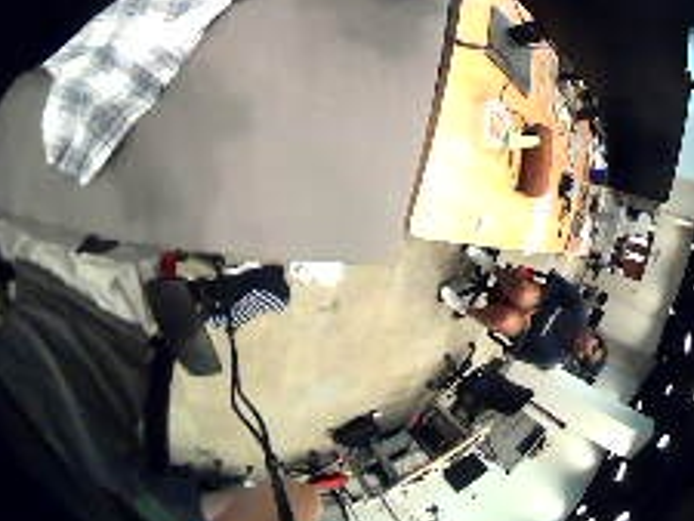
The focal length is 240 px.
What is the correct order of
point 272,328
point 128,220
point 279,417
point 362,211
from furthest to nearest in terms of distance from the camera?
point 279,417 → point 272,328 → point 362,211 → point 128,220

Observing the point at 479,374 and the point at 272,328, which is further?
the point at 479,374

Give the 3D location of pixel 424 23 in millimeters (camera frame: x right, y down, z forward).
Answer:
(124, -350, 233)

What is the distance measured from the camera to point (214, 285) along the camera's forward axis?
3.055ft

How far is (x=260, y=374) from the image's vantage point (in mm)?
1353

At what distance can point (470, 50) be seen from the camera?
33.5cm

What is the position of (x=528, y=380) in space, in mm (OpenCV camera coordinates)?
(2418, 1768, 2617)

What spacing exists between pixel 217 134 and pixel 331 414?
84.14 inches

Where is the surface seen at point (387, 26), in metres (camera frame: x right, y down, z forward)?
(0.059, -0.313, 0.220)

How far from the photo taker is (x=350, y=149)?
0.281 metres

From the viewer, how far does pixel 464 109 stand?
15.17 inches

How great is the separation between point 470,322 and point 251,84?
2.481 m

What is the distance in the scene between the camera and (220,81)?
0.614ft

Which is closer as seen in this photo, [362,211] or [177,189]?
[177,189]

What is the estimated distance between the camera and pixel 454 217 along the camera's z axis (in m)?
0.488

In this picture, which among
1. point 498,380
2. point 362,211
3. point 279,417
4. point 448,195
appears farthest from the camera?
point 498,380

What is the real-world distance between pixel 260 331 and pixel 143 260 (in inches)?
36.08

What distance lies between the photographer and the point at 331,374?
1594 mm

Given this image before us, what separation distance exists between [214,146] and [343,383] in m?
1.807

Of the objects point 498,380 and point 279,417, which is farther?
point 498,380

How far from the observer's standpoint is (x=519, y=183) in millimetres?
547

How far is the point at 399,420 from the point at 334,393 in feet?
4.133

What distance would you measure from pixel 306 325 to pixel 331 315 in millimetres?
150
